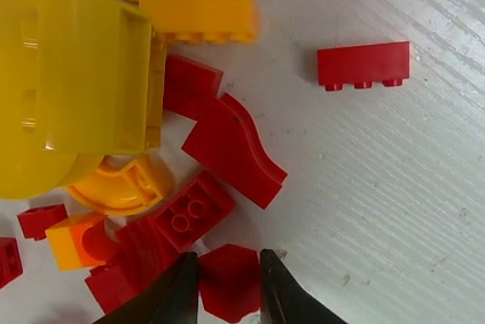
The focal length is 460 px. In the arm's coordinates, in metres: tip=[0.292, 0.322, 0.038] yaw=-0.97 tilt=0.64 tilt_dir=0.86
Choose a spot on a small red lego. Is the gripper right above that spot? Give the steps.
Small red lego: at (229, 288)
Spot straight below the gripper: (229, 260)
Error right in the picture ≈ 0.001 m
Error up in the picture ≈ -0.007 m
Picture right, in the arm's axes = (cos(yaw), sin(yaw)) = (cos(-0.97), sin(-0.97)) = (0.565, -0.825)
Picture up, in the arm's axes = (-sin(yaw), cos(yaw)) = (0.825, 0.565)
Move = error right × picture right + error up × picture up = 0.001 × (0.565, -0.825) + (-0.007) × (0.825, 0.565) = (-0.005, -0.005) m
Target = tip + move = (0.292, 0.322) + (-0.005, -0.005) = (0.287, 0.317) m
Length of the move = √((-0.005)² + (-0.005)²) = 0.007 m
Lined up (within 0.02 m)? 0.007 < 0.02, so yes
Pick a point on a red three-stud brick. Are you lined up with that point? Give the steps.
Red three-stud brick: at (364, 63)
Spot straight below the gripper: (229, 260)
Error right in the picture ≈ 0.040 m
Error up in the picture ≈ 0.061 m
Picture right, in the arm's axes = (cos(yaw), sin(yaw)) = (cos(-0.97), sin(-0.97)) = (0.565, -0.825)
Picture up, in the arm's axes = (-sin(yaw), cos(yaw)) = (0.825, 0.565)
Move = error right × picture right + error up × picture up = 0.040 × (0.565, -0.825) + 0.061 × (0.825, 0.565) = (0.073, 0.001) m
Target = tip + move = (0.292, 0.322) + (0.073, 0.001) = (0.365, 0.323) m
Length of the move = √(0.073² + 0.001²) = 0.073 m
Lined up (within 0.02 m)? 0.073 ≥ 0.02, so no
